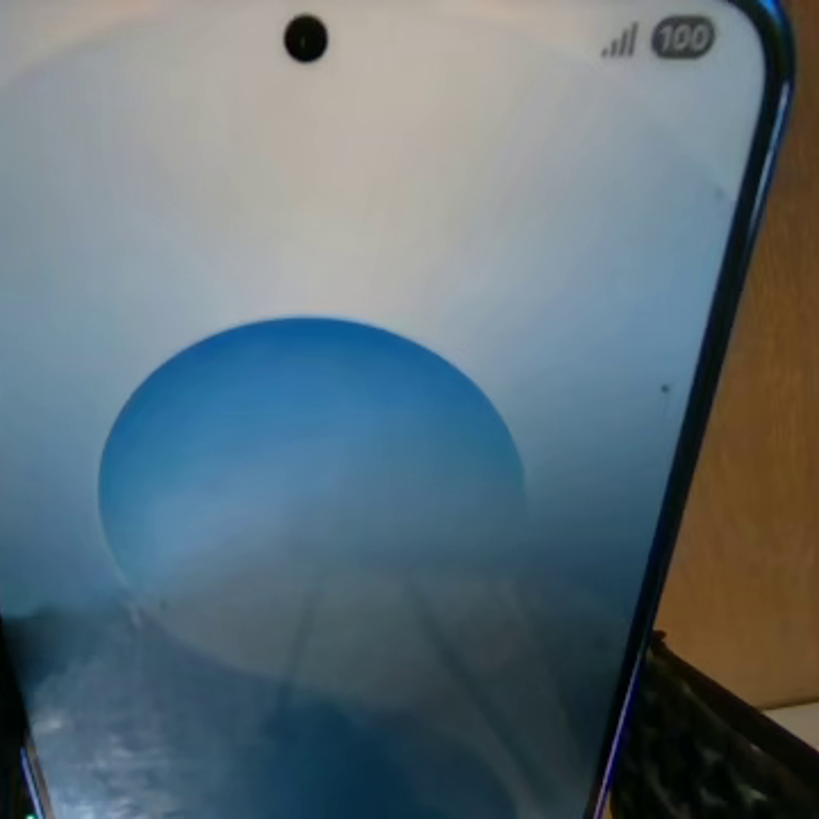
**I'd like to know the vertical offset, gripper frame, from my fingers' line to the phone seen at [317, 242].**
I'd say 5.7 centimeters up.

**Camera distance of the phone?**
The phone sits about 6.6 centimeters away.

